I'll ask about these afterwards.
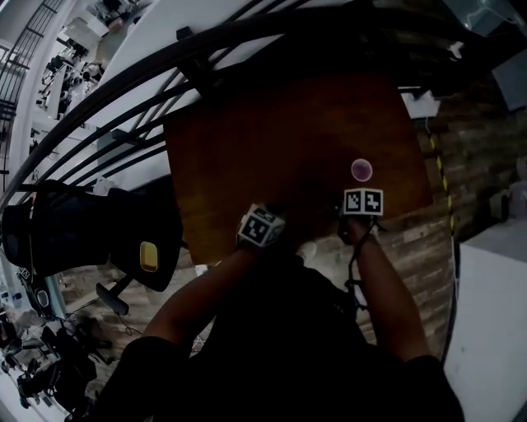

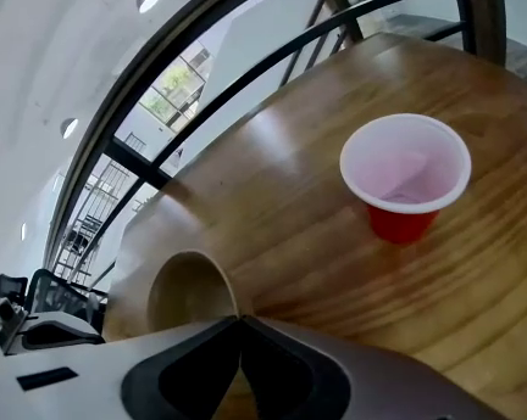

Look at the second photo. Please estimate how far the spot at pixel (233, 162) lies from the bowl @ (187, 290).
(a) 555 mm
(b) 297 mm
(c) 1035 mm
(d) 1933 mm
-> (b) 297 mm
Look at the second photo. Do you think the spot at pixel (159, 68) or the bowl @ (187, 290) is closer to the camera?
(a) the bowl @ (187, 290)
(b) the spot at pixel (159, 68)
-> (a) the bowl @ (187, 290)
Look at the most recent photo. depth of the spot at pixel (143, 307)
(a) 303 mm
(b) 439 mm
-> (a) 303 mm
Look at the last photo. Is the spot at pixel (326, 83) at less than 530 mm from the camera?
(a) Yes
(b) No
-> (a) Yes
